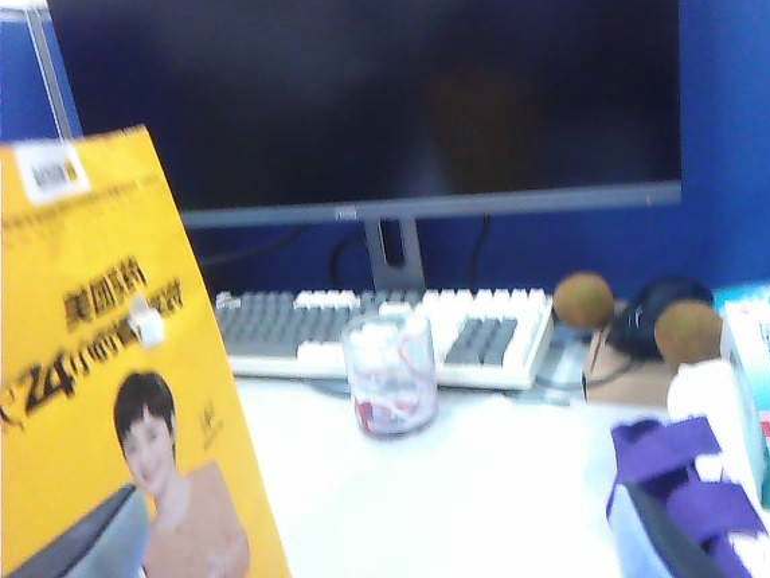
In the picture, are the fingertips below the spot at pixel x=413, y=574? no
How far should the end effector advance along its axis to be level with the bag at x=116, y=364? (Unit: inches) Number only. 4.1
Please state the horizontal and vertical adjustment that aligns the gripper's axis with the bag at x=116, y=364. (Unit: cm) left by 10.9, down by 6.9
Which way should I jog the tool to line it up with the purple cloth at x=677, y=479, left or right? right
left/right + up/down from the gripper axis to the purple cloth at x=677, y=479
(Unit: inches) right by 5.7, down by 8.6
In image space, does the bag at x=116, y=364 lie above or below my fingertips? above
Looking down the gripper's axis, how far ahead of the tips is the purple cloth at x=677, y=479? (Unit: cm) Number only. 17.9
